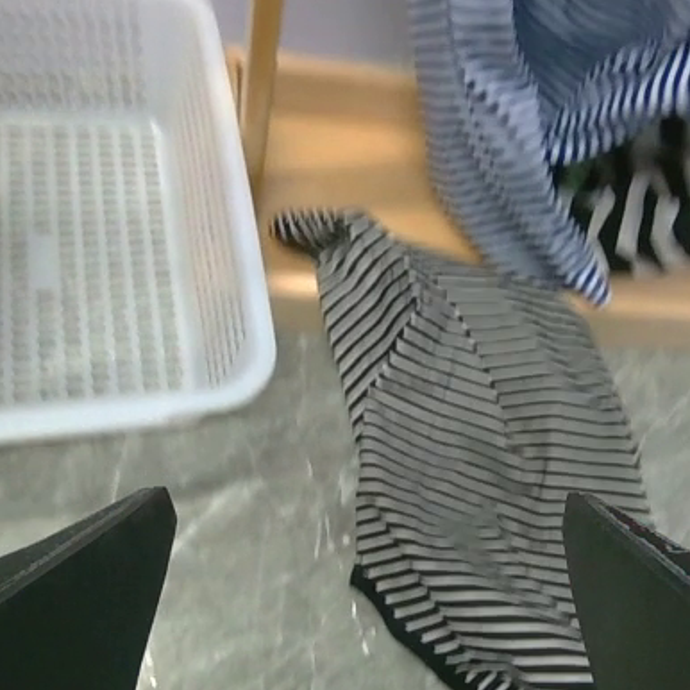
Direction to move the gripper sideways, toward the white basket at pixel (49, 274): left.
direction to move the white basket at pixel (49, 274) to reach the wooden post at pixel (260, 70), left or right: right
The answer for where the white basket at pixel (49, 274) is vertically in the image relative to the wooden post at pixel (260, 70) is down.
